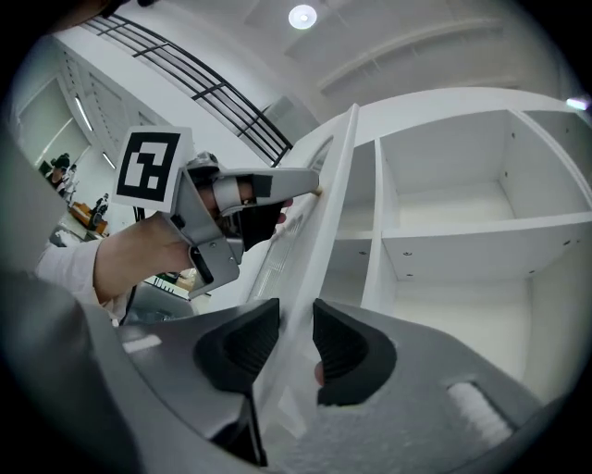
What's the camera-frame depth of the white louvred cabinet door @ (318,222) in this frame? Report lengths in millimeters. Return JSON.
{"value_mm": 140}
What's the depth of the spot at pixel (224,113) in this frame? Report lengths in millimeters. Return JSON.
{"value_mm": 1624}
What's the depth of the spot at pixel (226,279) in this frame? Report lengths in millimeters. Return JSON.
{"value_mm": 128}
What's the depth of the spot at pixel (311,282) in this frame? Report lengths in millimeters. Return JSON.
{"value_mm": 117}
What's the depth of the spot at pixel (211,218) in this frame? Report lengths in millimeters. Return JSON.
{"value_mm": 98}
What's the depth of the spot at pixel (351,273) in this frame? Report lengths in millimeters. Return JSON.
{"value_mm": 381}
